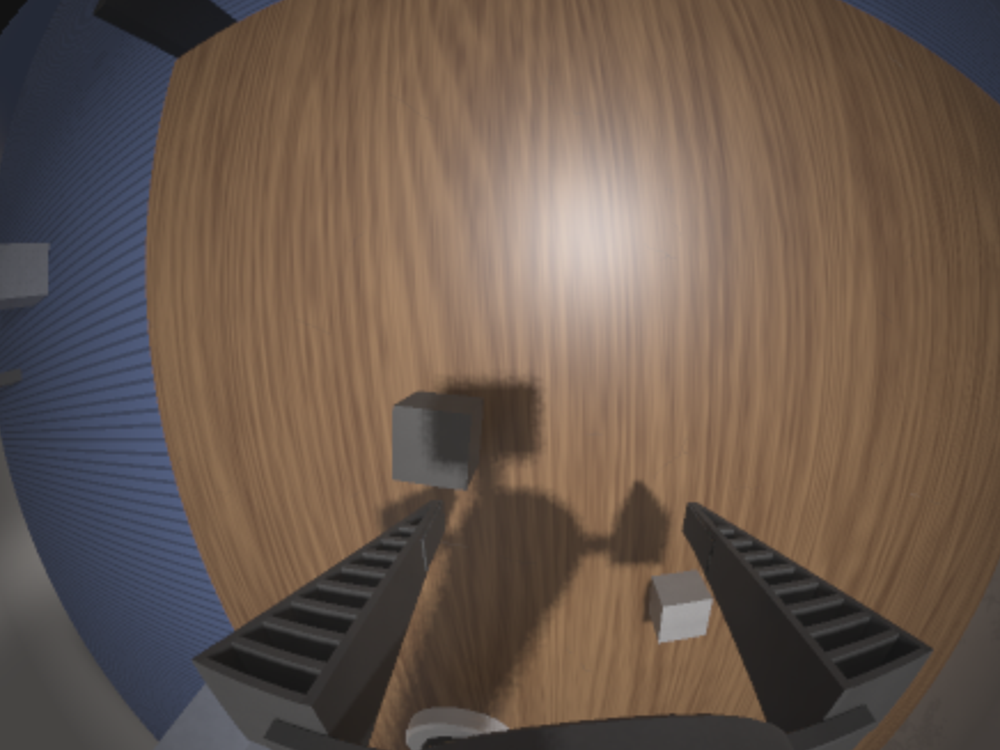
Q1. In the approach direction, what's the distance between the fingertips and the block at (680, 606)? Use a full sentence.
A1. Projected onto the approach axis, the distance from the fingertips to the block at (680, 606) comes to 0.030 m.

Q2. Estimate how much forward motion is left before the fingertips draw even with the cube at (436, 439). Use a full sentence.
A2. The fingertips would come level with the cube at (436, 439) after a forward move of 0.027 m.

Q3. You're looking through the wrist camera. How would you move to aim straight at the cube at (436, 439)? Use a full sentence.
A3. In the plane at right angles to the fingers, the tool must move to align with the cube at (436, 439) by 0.053 m to the left and 0.020 m up.

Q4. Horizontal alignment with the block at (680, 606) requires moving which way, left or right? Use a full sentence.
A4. Horizontally, the block at (680, 606) is offset from the gripper to the right.

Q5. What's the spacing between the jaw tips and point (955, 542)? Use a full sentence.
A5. From the end effector fingertips to point (955, 542) it is 0.395 m.

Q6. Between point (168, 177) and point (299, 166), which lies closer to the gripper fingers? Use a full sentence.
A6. Between point (168, 177) and point (299, 166), my fingertips are closest to point (299, 166).

